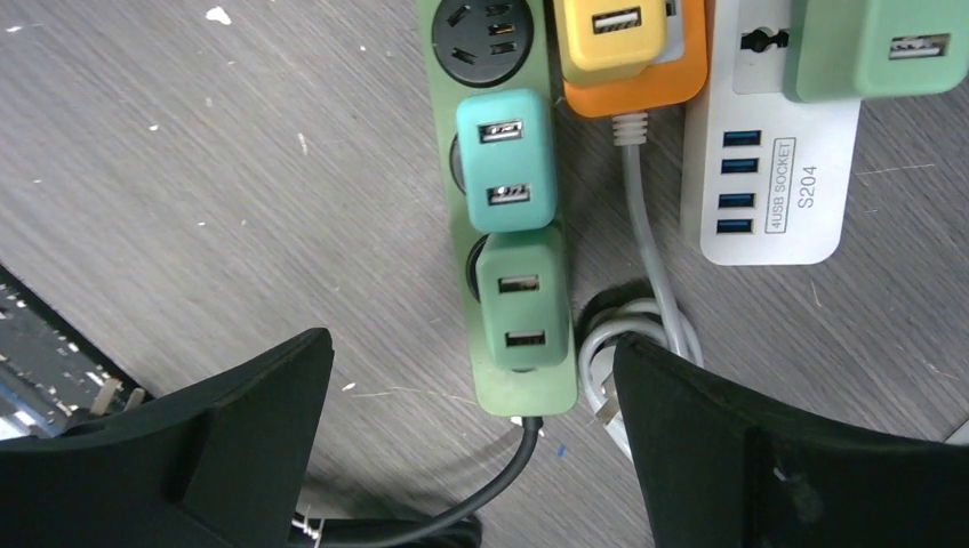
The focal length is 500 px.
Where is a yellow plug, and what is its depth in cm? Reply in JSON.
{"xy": [610, 29], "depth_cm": 12.9}
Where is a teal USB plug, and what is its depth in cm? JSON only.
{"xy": [503, 117], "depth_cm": 13.8}
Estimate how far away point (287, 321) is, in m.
0.255
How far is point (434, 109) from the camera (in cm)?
18.7
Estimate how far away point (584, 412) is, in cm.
24.4
